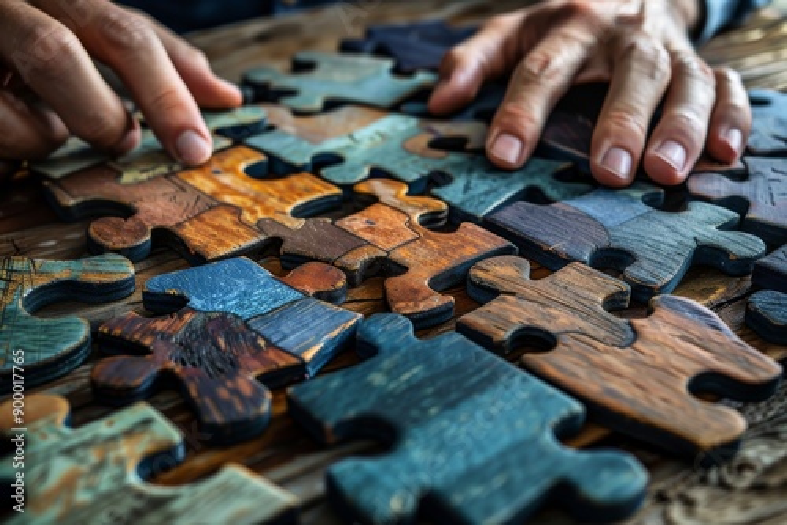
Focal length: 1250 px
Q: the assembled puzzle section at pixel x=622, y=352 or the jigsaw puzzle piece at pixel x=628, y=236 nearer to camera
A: assembled puzzle section
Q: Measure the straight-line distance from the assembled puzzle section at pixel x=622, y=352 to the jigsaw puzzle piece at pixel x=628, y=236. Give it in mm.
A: 79
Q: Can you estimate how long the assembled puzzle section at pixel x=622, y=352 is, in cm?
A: 10.0
